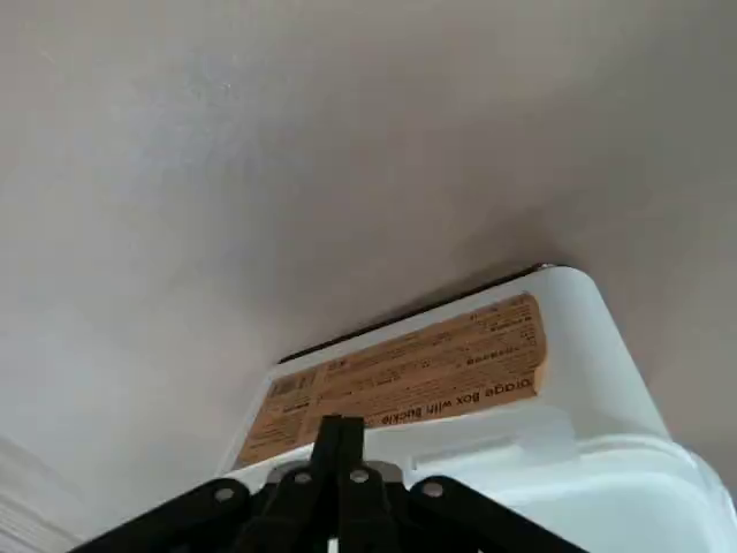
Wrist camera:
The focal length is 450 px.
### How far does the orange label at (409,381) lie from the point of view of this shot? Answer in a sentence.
From the viewpoint of this photo, the orange label at (409,381) is 186 millimeters away.

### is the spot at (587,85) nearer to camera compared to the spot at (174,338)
Yes

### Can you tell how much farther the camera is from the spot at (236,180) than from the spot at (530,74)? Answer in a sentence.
Along the optical axis, the spot at (236,180) is offset behind the spot at (530,74) by 46 millimeters.

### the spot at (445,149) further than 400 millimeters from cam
No

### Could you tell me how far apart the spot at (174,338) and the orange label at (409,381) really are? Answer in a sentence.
Going straight from the spot at (174,338) to the orange label at (409,381) covers 178 millimeters.

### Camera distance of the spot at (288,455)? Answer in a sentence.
Relative to the camera, the spot at (288,455) sits at a depth of 184 millimeters.

